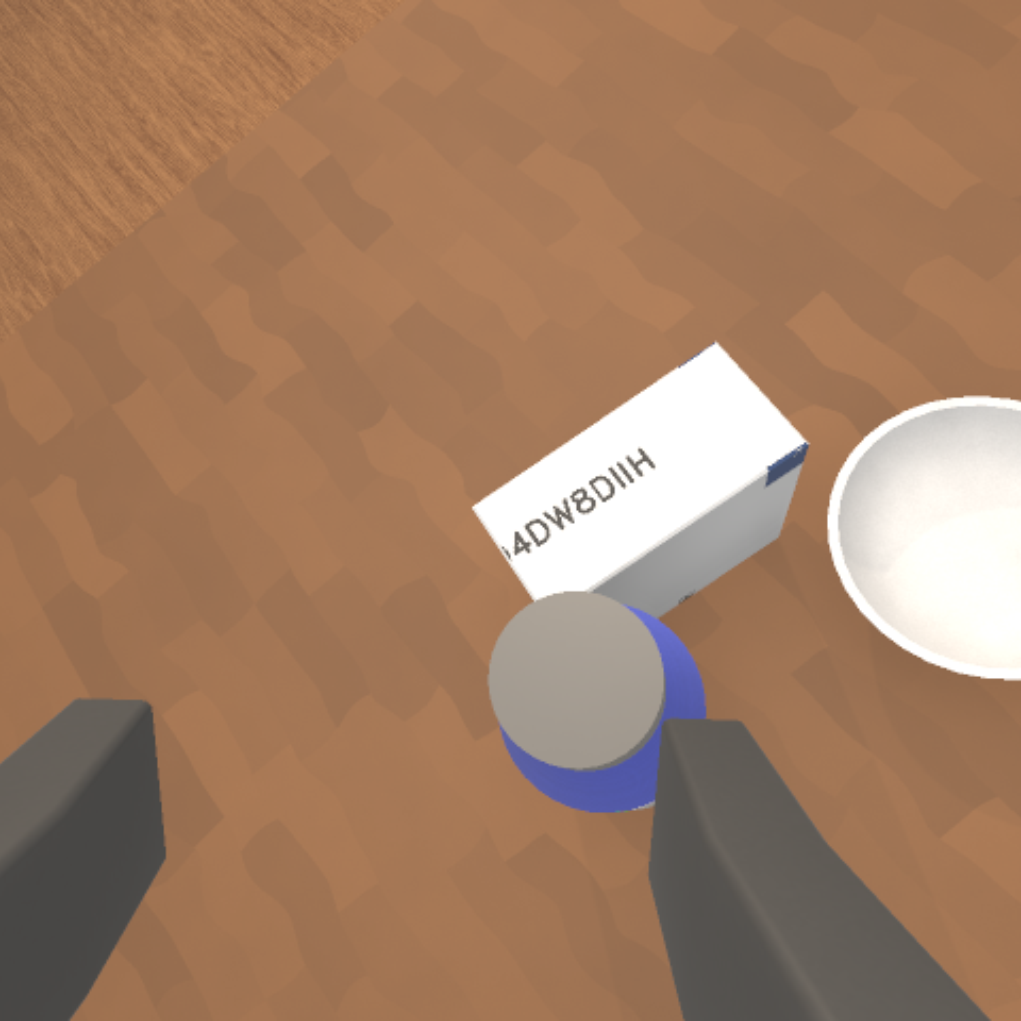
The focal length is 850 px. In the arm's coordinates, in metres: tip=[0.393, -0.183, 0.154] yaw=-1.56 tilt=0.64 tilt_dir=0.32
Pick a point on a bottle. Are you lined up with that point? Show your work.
Bottle: pixel (590, 698)
Spot straight below the gripper: (580, 798)
Gap right in the image ≈ 0.018 m
Gap up in the image ≈ 0.016 m
Image right, in the arm's axes = (cos(yaw), sin(yaw)) = (cos(-1.56), sin(-1.56)) = (0.011, -1.000)
Image up, in the arm's axes = (-sin(yaw), cos(yaw)) = (1.000, 0.011)
Move = gap right × image right + gap up × image up = 0.018 × (0.011, -1.000) + 0.016 × (1.000, 0.011) = (0.016, -0.018) m
Goal = tip + move = (0.393, -0.183) + (0.016, -0.018) = (0.409, -0.201) m
Length of the move = √(0.016² + (-0.018)²) = 0.024 m
Lined up (within 0.02 m)? 0.024 ≥ 0.02, so no
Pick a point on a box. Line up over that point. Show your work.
Box: pixel (654, 492)
Spot straight below the gripper: (580, 798)
Gap right in the image ≈ 0.028 m
Gap up in the image ≈ 0.073 m
Image right, in the arm's axes = (cos(yaw), sin(yaw)) = (cos(-1.56), sin(-1.56)) = (0.011, -1.000)
Image up, in the arm's axes = (-sin(yaw), cos(yaw)) = (1.000, 0.011)
Move = gap right × image right + gap up × image up = 0.028 × (0.011, -1.000) + 0.073 × (1.000, 0.011) = (0.073, -0.027) m
Goal = tip + move = (0.393, -0.183) + (0.073, -0.027) = (0.466, -0.210) m
Length of the move = √(0.073² + (-0.027)²) = 0.078 m
Already lined up (within 0.02 m)? 0.078 ≥ 0.02, so no
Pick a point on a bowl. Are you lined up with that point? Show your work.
Bowl: pixel (992, 537)
Spot straight below the gripper: (580, 798)
Gap right in the image ≈ 0.127 m
Gap up in the image ≈ 0.080 m
Image right, in the arm's axes = (cos(yaw), sin(yaw)) = (cos(-1.56), sin(-1.56)) = (0.011, -1.000)
Image up, in the arm's axes = (-sin(yaw), cos(yaw)) = (1.000, 0.011)
Move = gap right × image right + gap up × image up = 0.127 × (0.011, -1.000) + 0.080 × (1.000, 0.011) = (0.081, -0.126) m
Goal = tip + move = (0.393, -0.183) + (0.081, -0.126) = (0.474, -0.309) m
Length of the move = √(0.081² + (-0.126)²) = 0.150 m
Lined up (within 0.02 m)? 0.150 ≥ 0.02, so no
